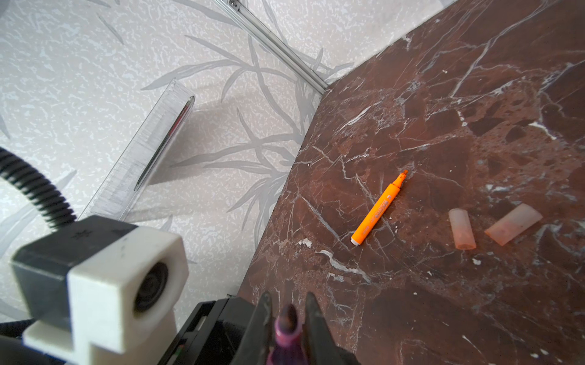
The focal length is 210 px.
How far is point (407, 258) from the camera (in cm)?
24.4
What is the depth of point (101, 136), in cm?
50.3
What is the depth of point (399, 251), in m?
0.256
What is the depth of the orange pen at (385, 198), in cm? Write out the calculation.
Real size ≈ 12.3 cm
Opposite edges: (353, 243), (407, 170)
Apparent size = sqrt((407 - 353)^2 + (243 - 170)^2) = 91 px
Distance from the camera = focal length * real size / apparent size = 210 * 12.3 / 91 = 28.4 cm
